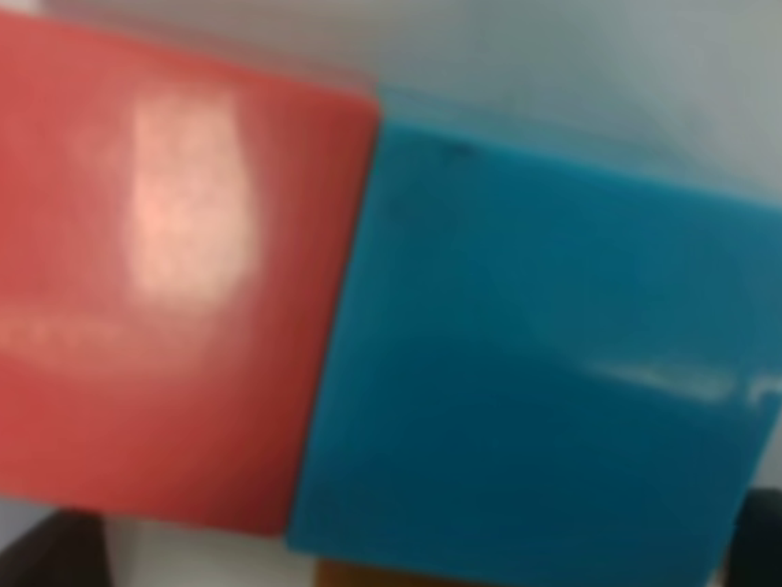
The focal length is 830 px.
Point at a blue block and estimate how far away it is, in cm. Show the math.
Pixel: (568, 348)
Edge pixels: (336, 328), (769, 430)
Size in pixels = sqrt((769 - 336)**2 + (430 - 328)**2) = 445 px
Actual size ~ 4.3 cm
Distance from the camera = focal length * actual size / size in pixels = 830 * 4.3 / 445 = 8.0 cm
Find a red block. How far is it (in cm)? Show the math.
Pixel: (149, 201)
Edge pixels: (72, 505), (163, 48)
Size in pixels = sqrt((163 - 72)**2 + (505 - 48)**2) = 466 px
Actual size ~ 4.5 cm
Distance from the camera = focal length * actual size / size in pixels = 830 * 4.5 / 466 = 8.0 cm
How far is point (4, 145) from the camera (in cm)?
7.3
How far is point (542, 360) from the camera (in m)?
0.079
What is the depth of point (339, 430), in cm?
8.1
